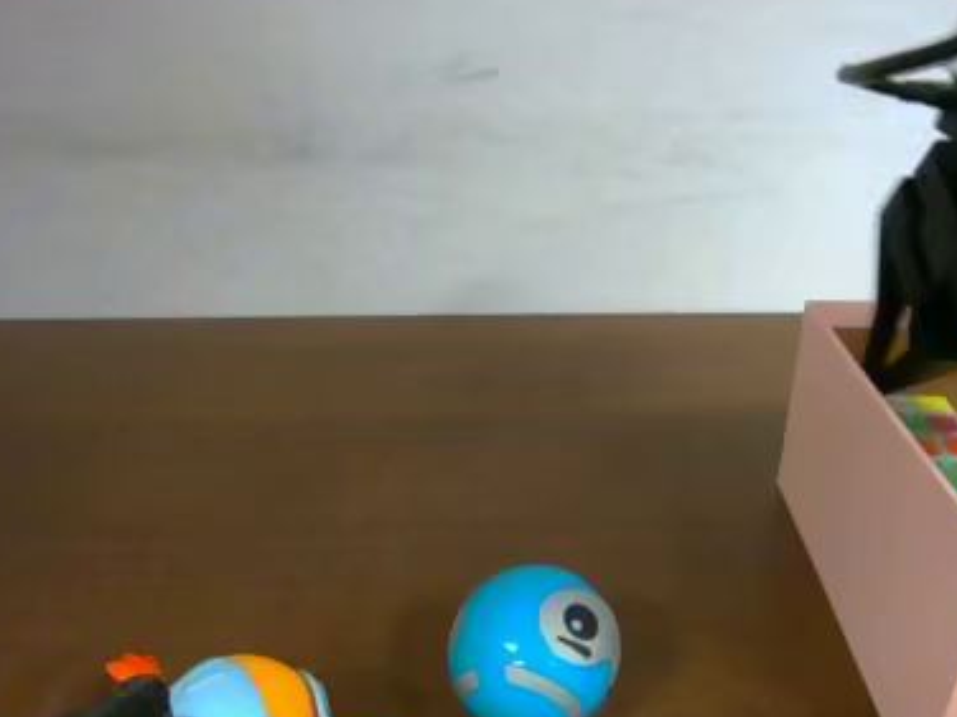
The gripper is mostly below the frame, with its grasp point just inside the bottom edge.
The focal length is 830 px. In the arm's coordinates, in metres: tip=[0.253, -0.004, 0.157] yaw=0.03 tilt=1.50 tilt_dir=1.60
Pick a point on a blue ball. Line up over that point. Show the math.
Blue ball: at (533, 634)
Where the gripper would land: below the picture
Offset right in the picture: about -0.013 m
Offset up in the picture: about 0.127 m
Picture right, in the arm's axes = (cos(yaw), sin(yaw)) = (cos(0.03), sin(0.03)) = (1.000, 0.030)
Picture up, in the arm's axes = (-sin(yaw), cos(yaw)) = (-0.030, 1.000)
Move = offset right * picture right + offset up * picture up = -0.013 * (1.000, 0.030) + 0.127 * (-0.030, 1.000) = (-0.017, 0.127) m
New position = tip + move = (0.253, -0.004) + (-0.017, 0.127) = (0.236, 0.123) m
Distance to move = sqrt((-0.017)^2 + 0.127^2) = 0.128 m
Lined up before the move (within 0.02 m)? 0.128 >= 0.02, so no
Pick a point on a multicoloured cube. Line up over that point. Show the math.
Multicoloured cube: at (945, 420)
Where the gripper would land: below the picture
Offset right in the picture: about 0.163 m
Offset up in the picture: about 0.252 m
Picture right, in the arm's axes = (cos(yaw), sin(yaw)) = (cos(0.03), sin(0.03)) = (1.000, 0.030)
Picture up, in the arm's axes = (-sin(yaw), cos(yaw)) = (-0.030, 1.000)
Move = offset right * picture right + offset up * picture up = 0.163 * (1.000, 0.030) + 0.252 * (-0.030, 1.000) = (0.155, 0.257) m
New position = tip + move = (0.253, -0.004) + (0.155, 0.257) = (0.408, 0.253) m
Distance to move = sqrt(0.155^2 + 0.257^2) = 0.300 m
Lined up before the move (within 0.02 m)? 0.300 >= 0.02, so no
